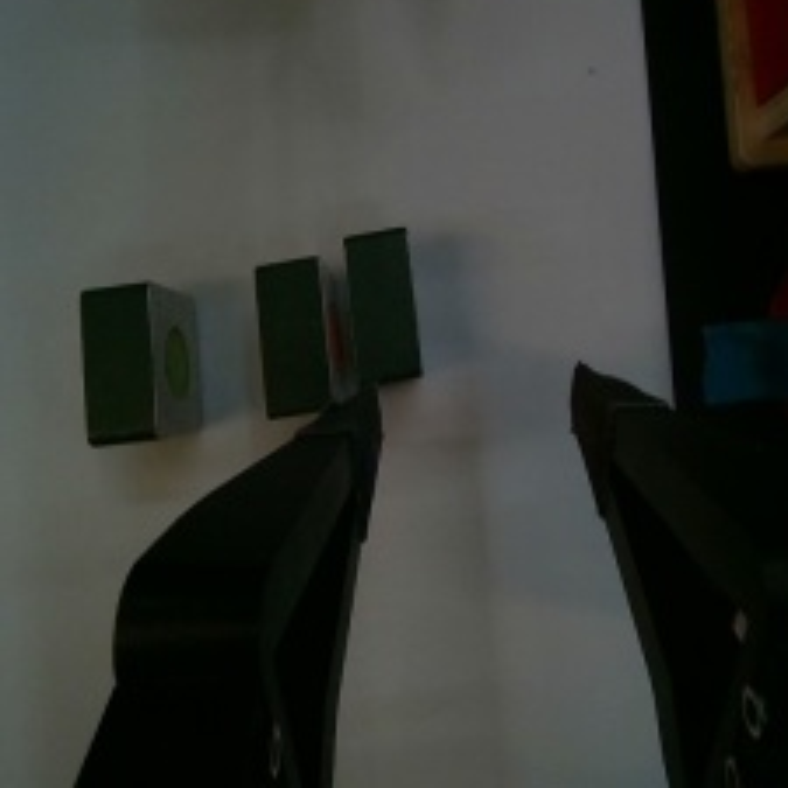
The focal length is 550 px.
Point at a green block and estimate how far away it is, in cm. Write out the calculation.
Position in the image: (379, 267)
Edges: (350, 309), (413, 302)
Span in the image = √((413 − 350)² + (309 − 302)²) = 63 px
Real span ≈ 2.1 cm
Distance from the camera = focal length × real span ÷ span in the image = 550 × 2.1 ÷ 63 = 18.3 cm
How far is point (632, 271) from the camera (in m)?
0.221
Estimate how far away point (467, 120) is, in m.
0.220
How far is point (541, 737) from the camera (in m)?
0.210
